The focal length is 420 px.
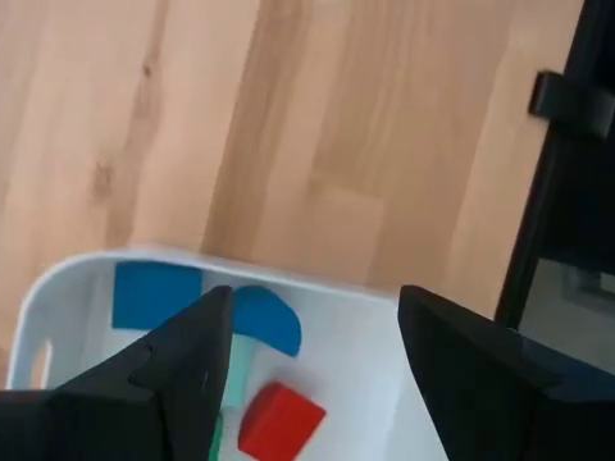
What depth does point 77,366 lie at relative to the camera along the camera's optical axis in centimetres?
19.6

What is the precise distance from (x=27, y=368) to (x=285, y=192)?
0.138m

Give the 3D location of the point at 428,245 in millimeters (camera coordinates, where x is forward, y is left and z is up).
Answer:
(248, -70, -9)

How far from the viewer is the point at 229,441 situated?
0.746 ft

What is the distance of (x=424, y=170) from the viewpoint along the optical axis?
24.1 cm

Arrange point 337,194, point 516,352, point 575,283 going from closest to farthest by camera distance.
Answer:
point 516,352, point 337,194, point 575,283

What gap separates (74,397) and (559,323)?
32.0cm

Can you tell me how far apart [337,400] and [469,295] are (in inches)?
4.01

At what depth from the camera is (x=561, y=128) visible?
25.9 centimetres

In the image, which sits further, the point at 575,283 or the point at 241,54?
the point at 575,283

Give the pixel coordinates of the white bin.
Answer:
[91,268]

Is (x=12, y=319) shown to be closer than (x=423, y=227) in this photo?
Yes

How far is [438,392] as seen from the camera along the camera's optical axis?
3.35 inches

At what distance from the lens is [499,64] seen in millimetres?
246

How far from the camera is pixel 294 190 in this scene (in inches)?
8.70

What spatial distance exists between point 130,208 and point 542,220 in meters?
0.240

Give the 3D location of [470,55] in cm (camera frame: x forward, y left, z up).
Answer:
(24.0, -9.1, 9.8)

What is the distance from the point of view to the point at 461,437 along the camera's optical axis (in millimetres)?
77
